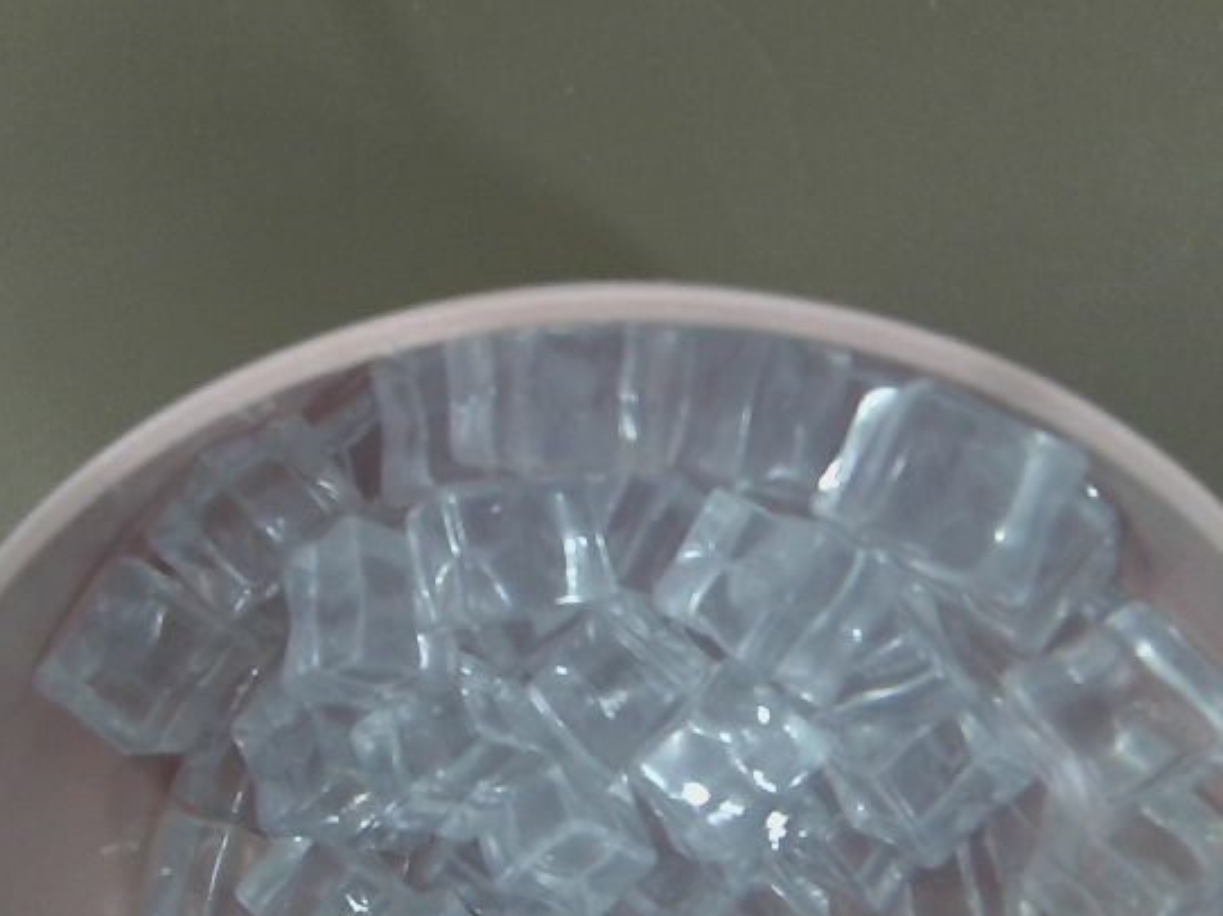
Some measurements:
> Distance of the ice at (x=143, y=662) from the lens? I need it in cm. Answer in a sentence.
It's roughly 16.5 cm from the lens.
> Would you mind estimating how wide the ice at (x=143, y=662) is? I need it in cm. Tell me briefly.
About 3.0 cm.
